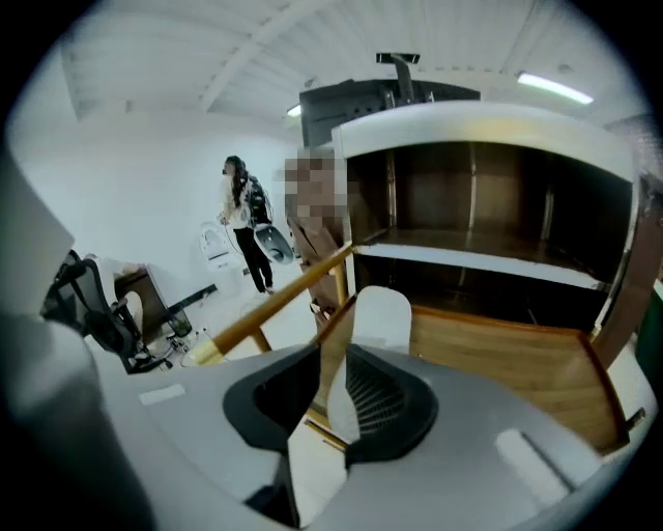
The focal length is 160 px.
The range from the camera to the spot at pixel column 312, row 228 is 0.5 m.
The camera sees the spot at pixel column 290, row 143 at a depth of 2.6 m.
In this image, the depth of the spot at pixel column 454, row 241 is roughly 0.4 m.
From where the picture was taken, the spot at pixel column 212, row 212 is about 1.7 m away.
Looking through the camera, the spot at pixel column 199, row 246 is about 1.6 m away.
